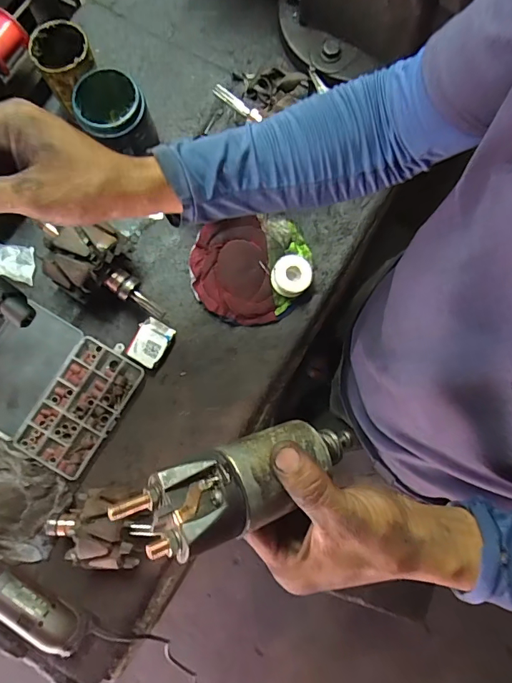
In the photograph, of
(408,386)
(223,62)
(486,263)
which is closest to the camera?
(486,263)

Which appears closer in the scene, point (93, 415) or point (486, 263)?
point (486, 263)

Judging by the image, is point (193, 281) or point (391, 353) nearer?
point (391, 353)

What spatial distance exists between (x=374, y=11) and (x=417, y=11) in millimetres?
62

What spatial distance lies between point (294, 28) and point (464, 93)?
492 mm

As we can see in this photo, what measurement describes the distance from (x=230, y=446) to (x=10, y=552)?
0.476 metres

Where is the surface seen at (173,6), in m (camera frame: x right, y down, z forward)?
(-0.135, -0.552, 0.723)

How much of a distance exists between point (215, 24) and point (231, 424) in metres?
0.650

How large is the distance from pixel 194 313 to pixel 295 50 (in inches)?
17.02

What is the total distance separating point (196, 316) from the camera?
631 millimetres

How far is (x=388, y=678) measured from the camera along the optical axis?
133.5 centimetres

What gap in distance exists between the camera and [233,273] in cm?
63.4

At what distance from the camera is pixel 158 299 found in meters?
0.629

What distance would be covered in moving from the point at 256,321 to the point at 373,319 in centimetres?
17.5

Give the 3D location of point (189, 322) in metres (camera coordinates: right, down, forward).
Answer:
(-0.095, -0.027, 0.630)

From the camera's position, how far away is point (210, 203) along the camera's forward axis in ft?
1.131

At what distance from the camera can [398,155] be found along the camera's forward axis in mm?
366

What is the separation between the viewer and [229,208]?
0.364 meters

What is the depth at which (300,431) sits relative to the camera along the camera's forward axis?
294mm

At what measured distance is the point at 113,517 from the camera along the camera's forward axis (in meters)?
0.239

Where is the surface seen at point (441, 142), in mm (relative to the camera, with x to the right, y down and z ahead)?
(142, -153, 337)

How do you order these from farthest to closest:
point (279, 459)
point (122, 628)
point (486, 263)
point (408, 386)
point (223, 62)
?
point (223, 62) > point (122, 628) > point (408, 386) > point (486, 263) > point (279, 459)

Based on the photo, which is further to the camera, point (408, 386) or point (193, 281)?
point (193, 281)
